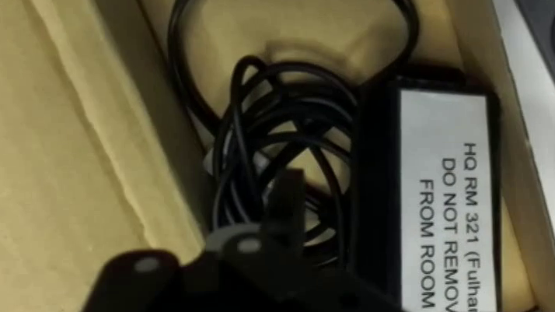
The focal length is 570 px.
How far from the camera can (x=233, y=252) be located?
0.115 m

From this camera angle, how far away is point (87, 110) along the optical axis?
18.2cm

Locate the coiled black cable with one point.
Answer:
(296,116)

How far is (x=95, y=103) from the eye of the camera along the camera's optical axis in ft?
0.597

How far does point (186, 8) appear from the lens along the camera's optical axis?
0.220m

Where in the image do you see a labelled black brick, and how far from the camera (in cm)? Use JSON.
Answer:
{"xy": [444, 194], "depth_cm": 19.5}

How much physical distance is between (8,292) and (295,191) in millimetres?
109

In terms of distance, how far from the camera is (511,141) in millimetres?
210

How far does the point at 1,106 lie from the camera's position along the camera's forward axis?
181 mm

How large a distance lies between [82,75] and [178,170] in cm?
4.3

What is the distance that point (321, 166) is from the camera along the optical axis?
0.764 feet

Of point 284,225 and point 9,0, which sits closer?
point 284,225

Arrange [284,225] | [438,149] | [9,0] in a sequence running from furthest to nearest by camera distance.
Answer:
[438,149] → [9,0] → [284,225]

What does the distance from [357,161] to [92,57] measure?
0.094 meters

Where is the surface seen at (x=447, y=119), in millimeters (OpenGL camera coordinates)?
(60, 13, -197)

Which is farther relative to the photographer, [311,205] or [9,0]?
[311,205]

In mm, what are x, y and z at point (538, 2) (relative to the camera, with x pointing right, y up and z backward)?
(105, 62, -216)

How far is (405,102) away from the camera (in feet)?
0.637

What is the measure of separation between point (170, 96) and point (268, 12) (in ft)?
0.161
